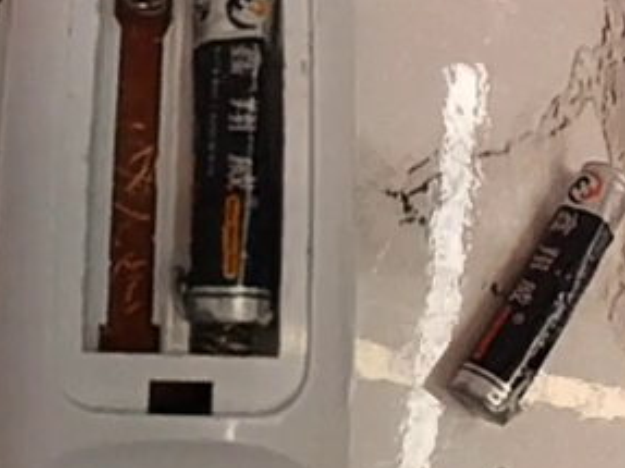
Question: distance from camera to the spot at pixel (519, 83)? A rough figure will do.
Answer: Along the camera's viewing axis, the spot at pixel (519, 83) is 4 in out.

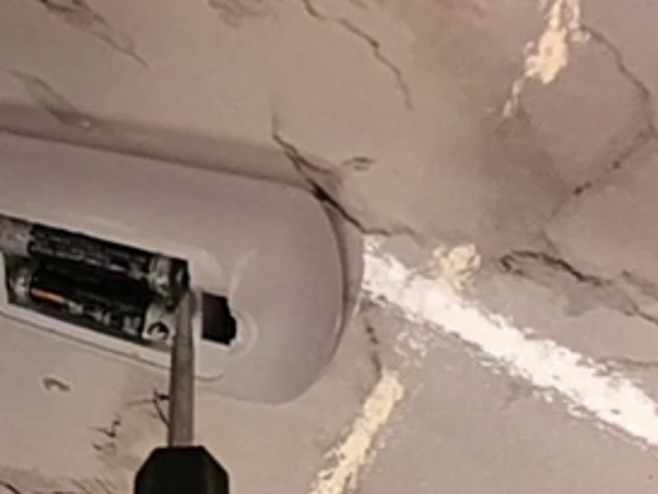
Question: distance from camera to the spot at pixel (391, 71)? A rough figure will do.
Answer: Along the camera's viewing axis, the spot at pixel (391, 71) is 6 in out.

